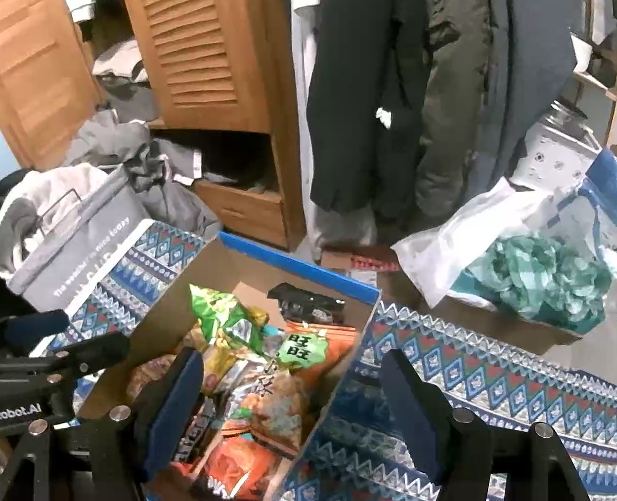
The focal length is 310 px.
Prompt: What's the camera's distance to pixel (308, 466)?
Response: Maybe 0.281 m.

Prompt: Depth order question: does pixel (351, 457) come after pixel (284, 117) going away from the camera? (Y/N)
Response: N

Prompt: From the camera's point of view, is pixel (44, 299) more than 0.3 m away? (Y/N)
Response: Y

